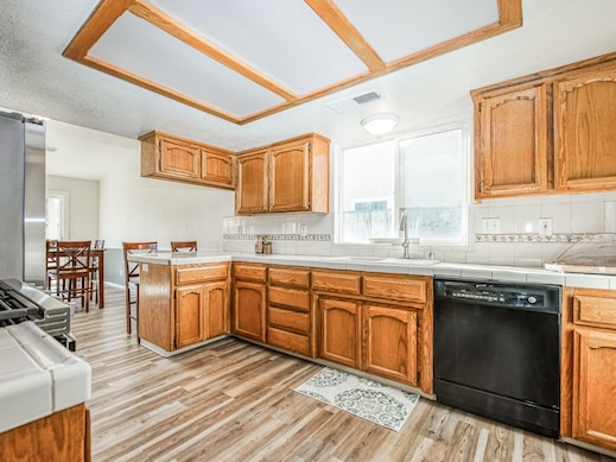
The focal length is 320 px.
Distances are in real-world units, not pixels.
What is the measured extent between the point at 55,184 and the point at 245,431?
741cm

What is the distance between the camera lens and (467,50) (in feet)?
6.16

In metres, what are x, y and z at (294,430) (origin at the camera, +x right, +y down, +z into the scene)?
(-0.09, 1.17, 1.89)

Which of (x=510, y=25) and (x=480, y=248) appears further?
(x=480, y=248)

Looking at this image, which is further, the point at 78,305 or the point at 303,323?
the point at 78,305

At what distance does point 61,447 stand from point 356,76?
2281 mm

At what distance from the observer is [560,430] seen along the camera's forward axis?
6.17ft

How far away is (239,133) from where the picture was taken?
10.6 feet

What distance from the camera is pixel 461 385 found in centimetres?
216

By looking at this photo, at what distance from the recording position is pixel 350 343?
2.61m

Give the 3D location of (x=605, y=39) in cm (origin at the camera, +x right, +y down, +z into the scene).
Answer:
(160, -104, 187)

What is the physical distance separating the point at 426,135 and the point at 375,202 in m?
0.75

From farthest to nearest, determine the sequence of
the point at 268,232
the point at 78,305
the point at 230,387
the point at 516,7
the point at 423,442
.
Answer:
the point at 78,305
the point at 268,232
the point at 230,387
the point at 423,442
the point at 516,7

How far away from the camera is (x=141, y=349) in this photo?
9.92 feet

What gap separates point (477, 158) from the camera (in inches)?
93.9

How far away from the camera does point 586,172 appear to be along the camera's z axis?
205 centimetres

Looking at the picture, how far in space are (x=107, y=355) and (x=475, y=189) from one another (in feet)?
11.1

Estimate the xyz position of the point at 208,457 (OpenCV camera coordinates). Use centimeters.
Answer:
(-52, 117, 163)

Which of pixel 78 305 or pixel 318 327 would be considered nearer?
pixel 318 327

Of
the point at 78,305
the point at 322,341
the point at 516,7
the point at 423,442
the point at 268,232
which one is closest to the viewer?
the point at 516,7

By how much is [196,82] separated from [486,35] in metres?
1.75

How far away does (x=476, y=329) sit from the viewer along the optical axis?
2.11m

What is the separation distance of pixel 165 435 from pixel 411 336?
1.68 m
